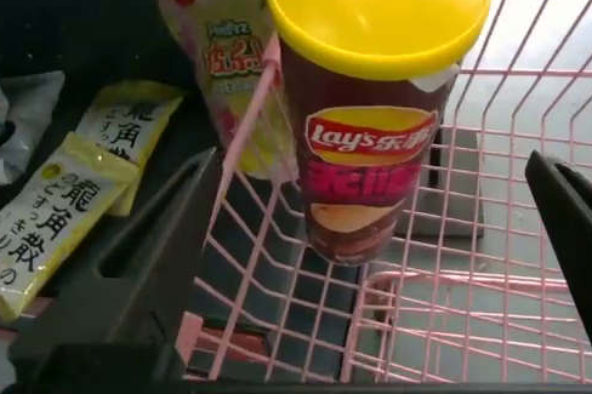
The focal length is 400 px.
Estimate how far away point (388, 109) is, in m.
0.125
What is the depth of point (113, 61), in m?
0.516
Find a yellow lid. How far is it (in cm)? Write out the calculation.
Pixel: (380, 17)
Endpoints: (274, 18), (484, 18)
Size in pixels = 484 - 274 = 210 px
Actual size: about 5.8 cm
Distance from the camera = focal length * actual size / size in pixels = 400 * 5.8 / 210 = 11.0 cm
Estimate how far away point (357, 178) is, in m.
0.167
